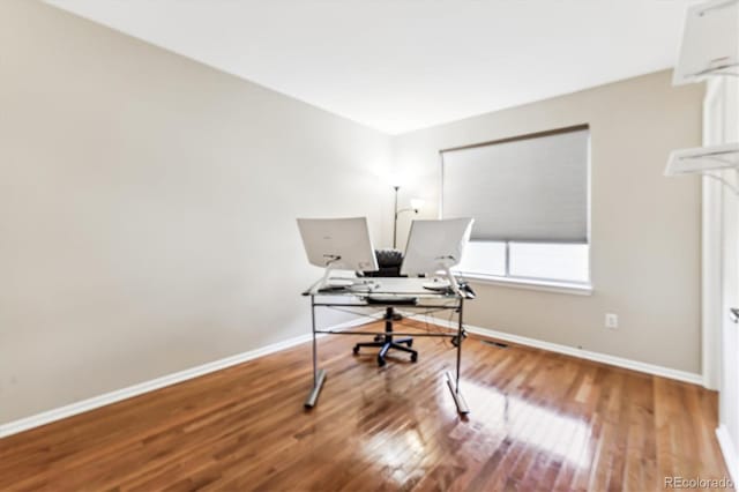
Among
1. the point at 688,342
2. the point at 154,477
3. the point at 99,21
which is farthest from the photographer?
the point at 688,342

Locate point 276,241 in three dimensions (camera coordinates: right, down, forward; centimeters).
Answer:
(-91, -4, 323)

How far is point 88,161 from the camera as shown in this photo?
2.13 metres

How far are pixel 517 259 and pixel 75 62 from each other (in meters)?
4.00

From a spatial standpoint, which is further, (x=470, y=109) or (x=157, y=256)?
(x=470, y=109)

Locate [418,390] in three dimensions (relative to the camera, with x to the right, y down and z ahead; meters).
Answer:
(0.36, 1.07, 2.42)

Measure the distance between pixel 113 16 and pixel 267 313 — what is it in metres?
2.45

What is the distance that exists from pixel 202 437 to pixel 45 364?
43.4 inches

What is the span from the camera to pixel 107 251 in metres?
2.22

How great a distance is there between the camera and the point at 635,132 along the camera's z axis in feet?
9.05

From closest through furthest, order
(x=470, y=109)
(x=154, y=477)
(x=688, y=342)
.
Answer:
(x=154, y=477) < (x=688, y=342) < (x=470, y=109)

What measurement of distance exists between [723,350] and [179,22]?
3.90 m

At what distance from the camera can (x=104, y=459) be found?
1706 mm

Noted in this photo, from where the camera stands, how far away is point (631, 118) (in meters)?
2.78

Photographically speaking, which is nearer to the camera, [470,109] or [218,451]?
[218,451]

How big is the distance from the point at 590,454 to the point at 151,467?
7.44 feet

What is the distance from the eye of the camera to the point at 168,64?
247 centimetres

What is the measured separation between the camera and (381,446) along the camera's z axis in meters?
1.79

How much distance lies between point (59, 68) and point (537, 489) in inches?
139

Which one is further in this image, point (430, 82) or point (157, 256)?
point (430, 82)

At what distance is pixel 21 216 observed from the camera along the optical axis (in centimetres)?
192

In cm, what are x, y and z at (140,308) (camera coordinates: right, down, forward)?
(-166, 46, 237)

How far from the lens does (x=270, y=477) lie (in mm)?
1571
